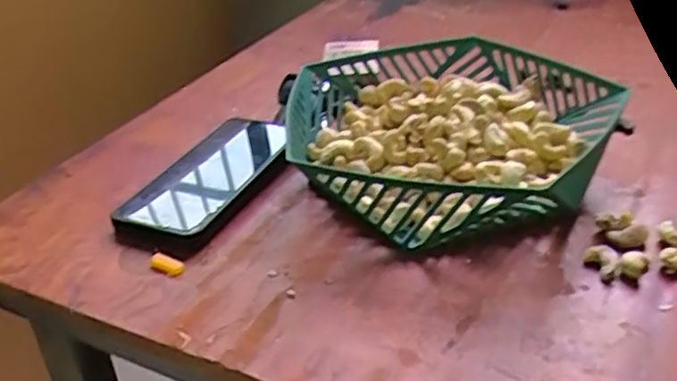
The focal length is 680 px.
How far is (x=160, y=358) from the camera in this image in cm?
39.3

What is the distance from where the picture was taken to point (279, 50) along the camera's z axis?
2.247 feet

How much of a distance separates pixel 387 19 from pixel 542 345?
49.7cm

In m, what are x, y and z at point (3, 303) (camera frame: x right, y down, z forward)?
(-0.235, 0.079, 0.475)

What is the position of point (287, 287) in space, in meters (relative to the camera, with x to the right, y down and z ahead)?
(-0.031, 0.059, 0.413)

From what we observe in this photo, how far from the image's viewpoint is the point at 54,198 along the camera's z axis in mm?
522

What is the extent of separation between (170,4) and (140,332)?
19.40 inches

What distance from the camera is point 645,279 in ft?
1.292

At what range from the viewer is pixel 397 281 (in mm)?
412

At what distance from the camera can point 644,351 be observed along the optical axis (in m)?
0.352

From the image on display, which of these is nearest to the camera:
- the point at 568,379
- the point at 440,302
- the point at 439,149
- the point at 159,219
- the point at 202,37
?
the point at 568,379

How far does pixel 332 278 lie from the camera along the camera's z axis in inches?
16.31

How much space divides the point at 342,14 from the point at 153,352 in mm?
516

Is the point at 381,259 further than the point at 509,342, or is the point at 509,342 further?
the point at 381,259

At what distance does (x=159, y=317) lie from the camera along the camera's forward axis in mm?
405

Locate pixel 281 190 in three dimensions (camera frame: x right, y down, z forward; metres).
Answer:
(-0.042, 0.000, 0.501)

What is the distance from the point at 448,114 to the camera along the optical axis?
48.2 centimetres

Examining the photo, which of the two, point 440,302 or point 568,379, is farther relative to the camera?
point 440,302

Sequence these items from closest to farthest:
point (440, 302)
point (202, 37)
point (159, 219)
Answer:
point (440, 302) < point (159, 219) < point (202, 37)

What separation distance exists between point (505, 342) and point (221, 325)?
15.9 cm

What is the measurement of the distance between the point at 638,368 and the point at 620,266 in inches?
2.82

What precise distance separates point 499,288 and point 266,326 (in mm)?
137

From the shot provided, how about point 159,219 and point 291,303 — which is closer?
point 291,303
